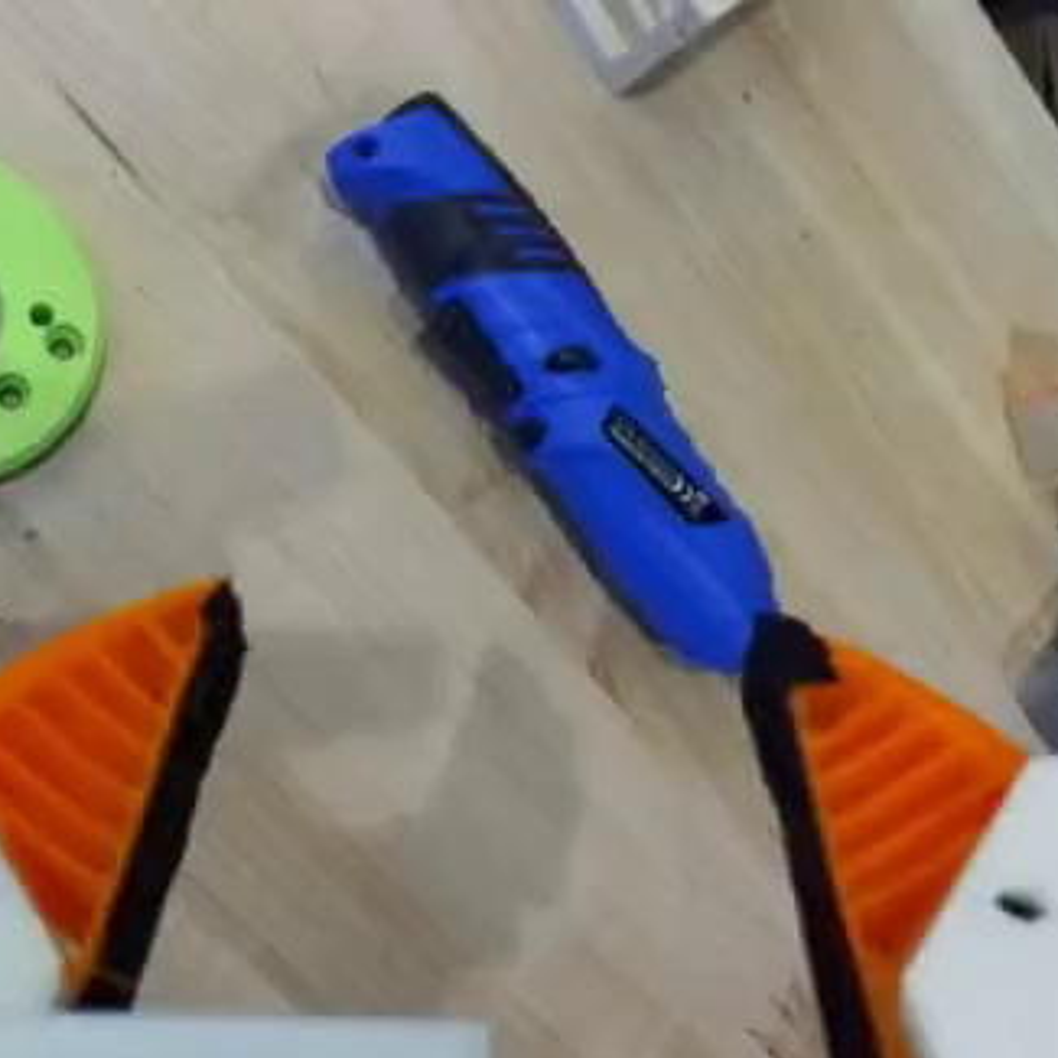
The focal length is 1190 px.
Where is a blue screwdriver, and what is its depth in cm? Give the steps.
Position in the image: (551, 343)
Edge pixels: (495, 437), (625, 340)
Apparent size = sqrt((625 - 495)^2 + (437 - 340)^2) = 162 px
Physical size ≈ 4.9 cm
Depth = focal length * physical size / apparent size = 1190 * 4.9 / 162 = 36.0 cm
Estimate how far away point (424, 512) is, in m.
0.372
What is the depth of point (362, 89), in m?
0.369
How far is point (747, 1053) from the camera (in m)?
0.413
